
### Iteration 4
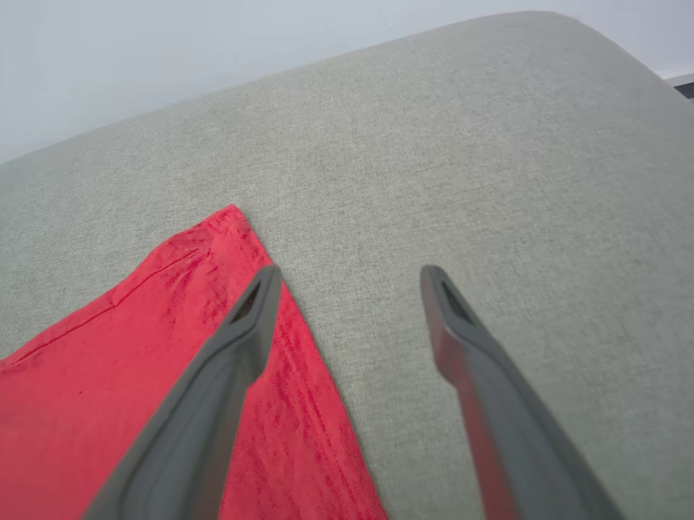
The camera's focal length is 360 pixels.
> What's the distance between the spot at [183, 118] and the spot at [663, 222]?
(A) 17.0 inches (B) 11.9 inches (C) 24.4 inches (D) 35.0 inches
A
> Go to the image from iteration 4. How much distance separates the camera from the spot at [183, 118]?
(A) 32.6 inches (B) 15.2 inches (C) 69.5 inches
B
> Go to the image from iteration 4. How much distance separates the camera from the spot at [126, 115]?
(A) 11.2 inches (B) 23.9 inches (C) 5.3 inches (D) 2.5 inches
B

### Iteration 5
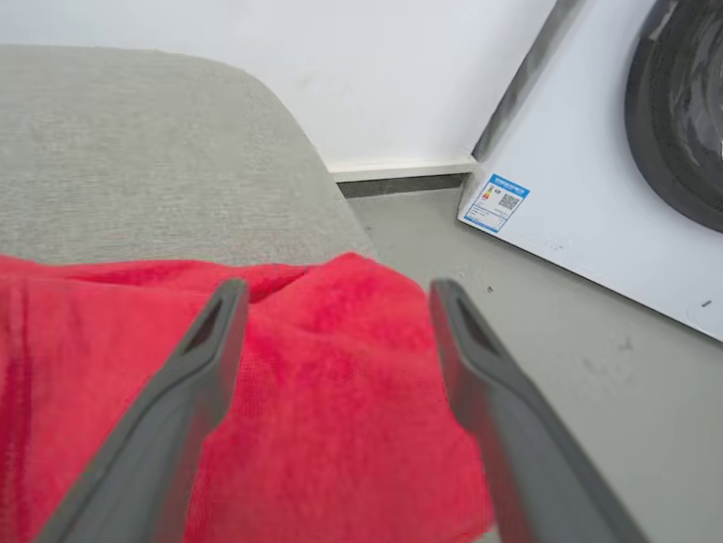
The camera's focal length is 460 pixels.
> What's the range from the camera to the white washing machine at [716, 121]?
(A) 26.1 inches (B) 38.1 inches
A
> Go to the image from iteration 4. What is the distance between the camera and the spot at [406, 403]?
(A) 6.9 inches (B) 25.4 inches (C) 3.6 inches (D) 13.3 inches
A
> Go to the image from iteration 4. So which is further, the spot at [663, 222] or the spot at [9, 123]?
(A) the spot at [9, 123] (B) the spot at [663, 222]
A
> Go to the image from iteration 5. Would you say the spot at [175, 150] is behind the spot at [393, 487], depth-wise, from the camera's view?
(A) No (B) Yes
B
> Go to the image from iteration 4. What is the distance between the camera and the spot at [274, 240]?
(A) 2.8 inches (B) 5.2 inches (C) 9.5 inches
C
